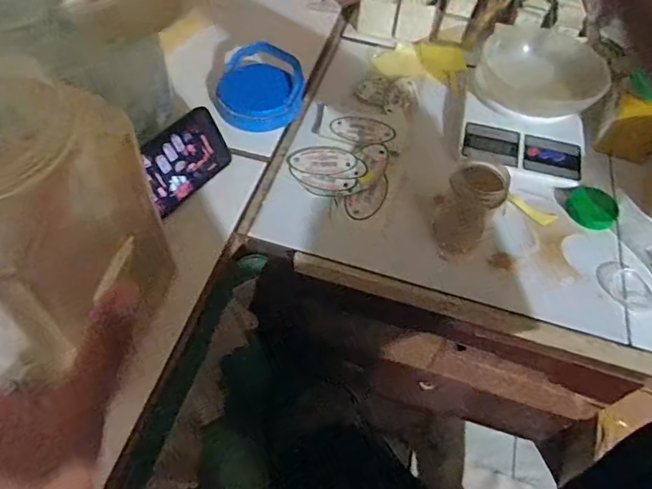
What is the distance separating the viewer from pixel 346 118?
2.087 ft

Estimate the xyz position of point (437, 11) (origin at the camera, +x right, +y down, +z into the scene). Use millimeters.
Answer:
(169, -355, 718)

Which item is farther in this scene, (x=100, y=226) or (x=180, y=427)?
(x=180, y=427)

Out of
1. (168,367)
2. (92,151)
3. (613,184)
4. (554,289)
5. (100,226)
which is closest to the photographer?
(92,151)

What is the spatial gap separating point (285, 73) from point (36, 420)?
518 millimetres

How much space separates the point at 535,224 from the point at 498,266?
0.278 feet

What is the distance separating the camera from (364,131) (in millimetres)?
626

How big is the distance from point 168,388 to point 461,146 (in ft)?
1.435

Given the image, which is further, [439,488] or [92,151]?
[439,488]

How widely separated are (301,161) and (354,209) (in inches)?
3.76

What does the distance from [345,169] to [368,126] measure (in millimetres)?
85

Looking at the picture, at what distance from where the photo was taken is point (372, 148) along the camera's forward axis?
23.99 inches

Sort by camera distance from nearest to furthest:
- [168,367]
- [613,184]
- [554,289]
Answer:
[168,367] → [554,289] → [613,184]

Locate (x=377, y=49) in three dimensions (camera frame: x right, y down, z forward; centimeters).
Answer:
(7.9, -30.0, 72.8)

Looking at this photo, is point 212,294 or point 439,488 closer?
point 212,294

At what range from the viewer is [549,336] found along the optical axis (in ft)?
1.660

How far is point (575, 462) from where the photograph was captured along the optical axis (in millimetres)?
1096

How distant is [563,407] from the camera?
67.3cm

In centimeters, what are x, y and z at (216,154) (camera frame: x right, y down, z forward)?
(-12.8, -10.6, 55.8)

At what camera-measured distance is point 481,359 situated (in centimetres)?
63.0

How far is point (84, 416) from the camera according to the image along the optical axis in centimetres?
23.8

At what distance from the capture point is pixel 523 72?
66.7 cm

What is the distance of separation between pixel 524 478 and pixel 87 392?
112.8 centimetres
